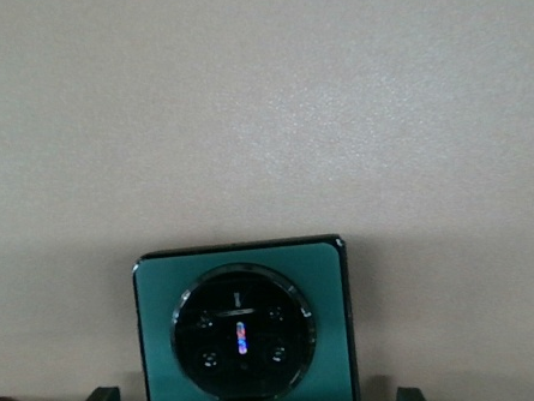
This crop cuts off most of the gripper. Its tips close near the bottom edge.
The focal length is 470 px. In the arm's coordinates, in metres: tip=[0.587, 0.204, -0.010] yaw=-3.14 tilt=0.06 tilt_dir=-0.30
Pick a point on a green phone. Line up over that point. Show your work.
Green phone: pixel (249, 381)
Spot straight below the gripper: (258, 398)
Gap right in the picture ≈ -0.002 m
Gap up in the picture ≈ 0.012 m
Picture right, in the arm's axes = (cos(yaw), sin(yaw)) = (cos(-3.14), sin(-3.14)) = (-1.000, -0.002)
Picture up, in the arm's axes = (-sin(yaw), cos(yaw)) = (0.002, -1.000)
Move = gap right * picture right + gap up * picture up = -0.002 * (-1.000, -0.002) + 0.012 * (0.002, -1.000) = (0.002, -0.012) m
New position = tip + move = (0.587, 0.204) + (0.002, -0.012) = (0.589, 0.192) m
Length of the move = sqrt(0.002^2 + (-0.012)^2) = 0.012 m
Lined up already (within 0.02 m)? 0.012 < 0.02, so yes
